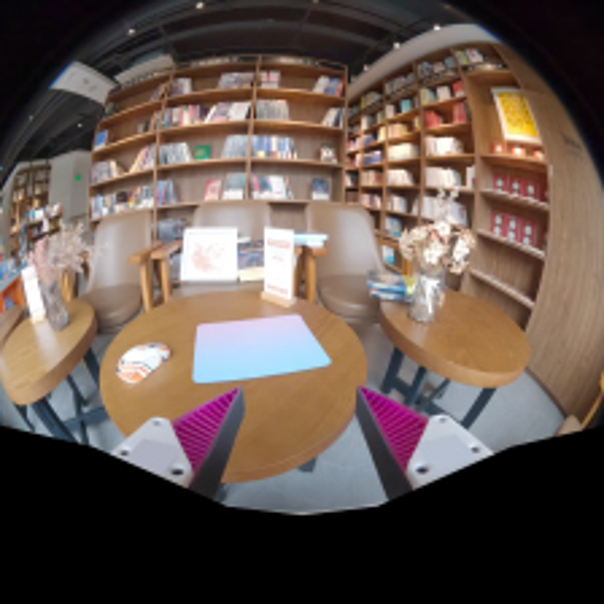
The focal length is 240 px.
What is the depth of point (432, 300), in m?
0.582
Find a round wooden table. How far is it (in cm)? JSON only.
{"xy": [303, 411], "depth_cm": 33.2}
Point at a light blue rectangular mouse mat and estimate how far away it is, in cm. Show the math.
Pixel: (262, 346)
Opposite edges: (195, 355), (316, 342)
Size in the image = sqrt((316 - 195)^2 + (355 - 342)^2) = 122 px
Real size ≈ 25.4 cm
Distance = focal length * real size / size in the image = 240 * 25.4 / 122 = 50.0 cm
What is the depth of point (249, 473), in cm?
23.0
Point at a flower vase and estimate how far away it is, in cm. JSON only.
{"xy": [427, 276], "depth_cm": 56.5}
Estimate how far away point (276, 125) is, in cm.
163.6
